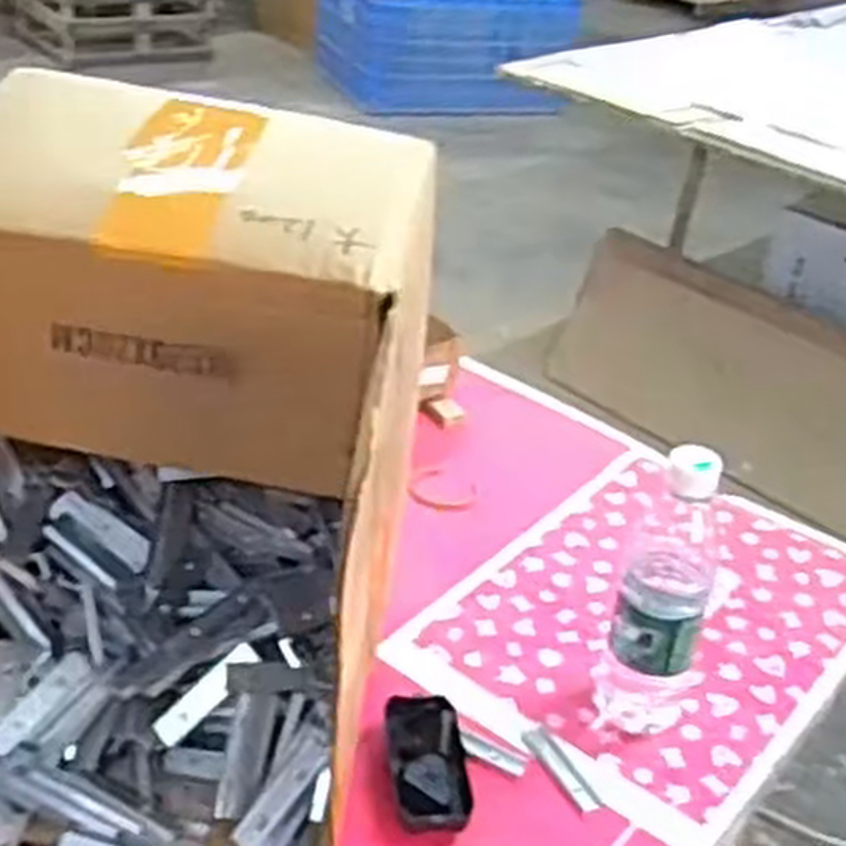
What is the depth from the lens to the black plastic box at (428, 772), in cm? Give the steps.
Opposite edges: (418, 696), (437, 831)
Physical size parallel to the image plane ≈ 9.4 cm
Apparent size = √((437 - 418)² + (831 - 696)²) = 136 px
Focal length ≈ 1230 px
Distance from the camera = focal length × physical size / apparent size = 1230 × 9.4 / 136 = 85.0 cm
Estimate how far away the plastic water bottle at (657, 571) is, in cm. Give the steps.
Opposite edges: (705, 446), (626, 733)
Physical size parallel to the image plane ≈ 20.9 cm
Apparent size = √((705 - 626)² + (733 - 446)²) = 298 px
Distance from the camera = focal length × physical size / apparent size = 1230 × 20.9 / 298 = 86.3 cm
